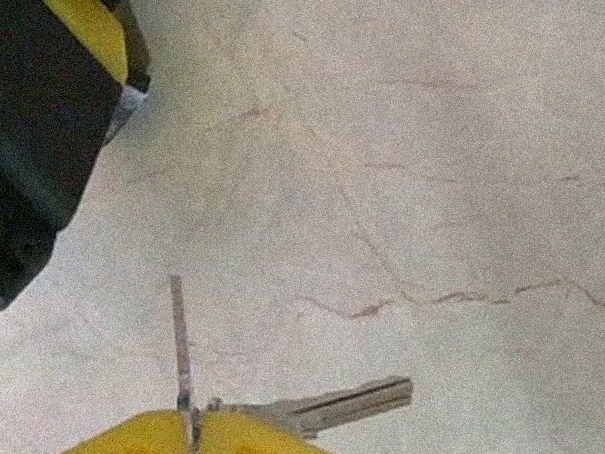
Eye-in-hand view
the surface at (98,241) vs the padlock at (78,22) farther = surface at (98,241)
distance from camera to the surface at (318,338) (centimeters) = 20
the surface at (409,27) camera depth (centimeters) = 17
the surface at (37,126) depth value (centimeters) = 17
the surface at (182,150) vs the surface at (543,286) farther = surface at (182,150)
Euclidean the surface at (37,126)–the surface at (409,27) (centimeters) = 8
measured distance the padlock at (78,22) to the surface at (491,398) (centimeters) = 12
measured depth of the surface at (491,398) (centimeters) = 17
